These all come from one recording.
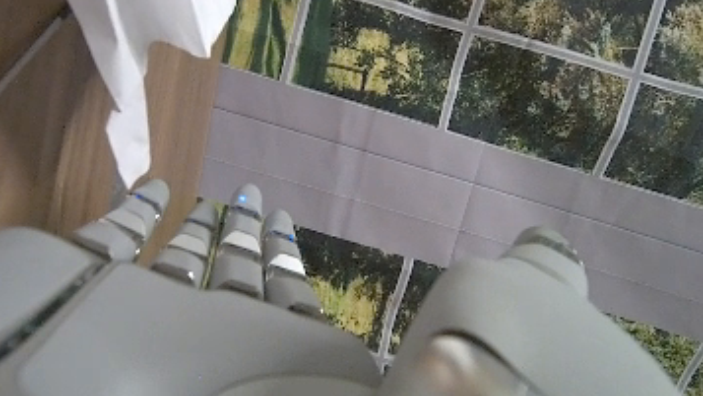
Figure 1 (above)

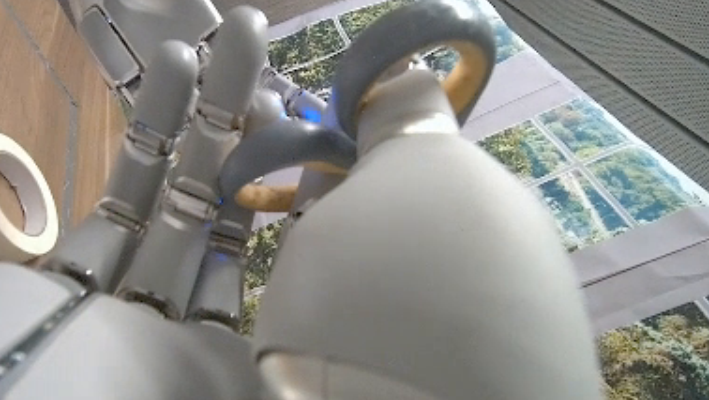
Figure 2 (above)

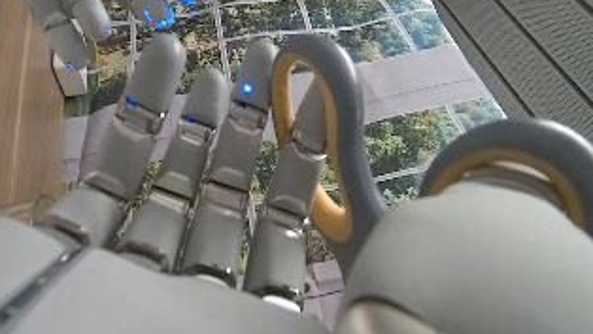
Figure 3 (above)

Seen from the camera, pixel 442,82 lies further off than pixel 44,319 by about 790mm.
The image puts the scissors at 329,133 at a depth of 122mm.
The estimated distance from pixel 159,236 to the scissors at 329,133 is 54mm.
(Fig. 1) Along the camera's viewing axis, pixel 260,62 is 514mm out.
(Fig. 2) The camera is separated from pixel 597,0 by 1668mm.
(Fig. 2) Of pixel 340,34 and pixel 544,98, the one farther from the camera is pixel 340,34.
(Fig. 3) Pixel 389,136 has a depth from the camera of 774mm.
